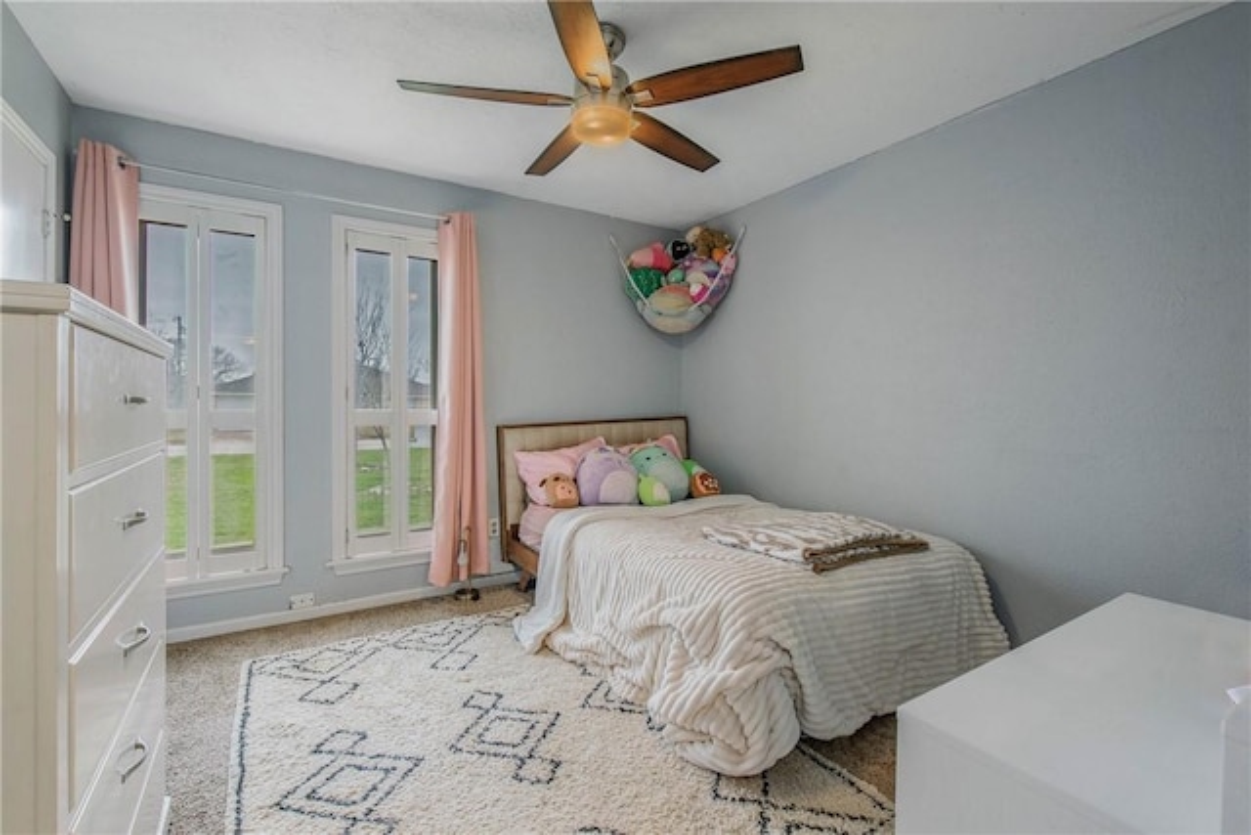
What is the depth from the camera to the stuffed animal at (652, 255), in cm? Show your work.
Opposite edges: (627, 259), (673, 264)
Real size parallel to the image plane ≈ 32.0 cm
Size in pixels = √((673 − 627)² + (264 − 259)²) = 46 px
Focal length ≈ 550 px
Depth = focal length × real size ÷ size in pixels = 550 × 32.0 ÷ 46 = 382.6 cm
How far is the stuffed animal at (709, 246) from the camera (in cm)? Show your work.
Opposite edges: (685, 236), (732, 249)
Real size parallel to the image plane ≈ 32.9 cm
Size in pixels = √((732 − 685)² + (249 − 236)²) = 49 px
Depth = focal length × real size ÷ size in pixels = 550 × 32.9 ÷ 49 = 369.3 cm
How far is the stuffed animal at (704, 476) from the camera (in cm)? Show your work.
Opposite edges: (691, 458), (700, 498)
Real size parallel to the image plane ≈ 25.9 cm
Size in pixels = √((700 − 691)² + (498 − 458)²) = 41 px
Depth = focal length × real size ÷ size in pixels = 550 × 25.9 ÷ 41 = 347.4 cm
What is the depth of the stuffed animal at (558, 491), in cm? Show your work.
Opposite edges: (541, 487), (577, 487)
Real size parallel to the image plane ≈ 21.5 cm
Size in pixels = 577 − 541 = 36 px
Depth = focal length × real size ÷ size in pixels = 550 × 21.5 ÷ 36 = 328.5 cm
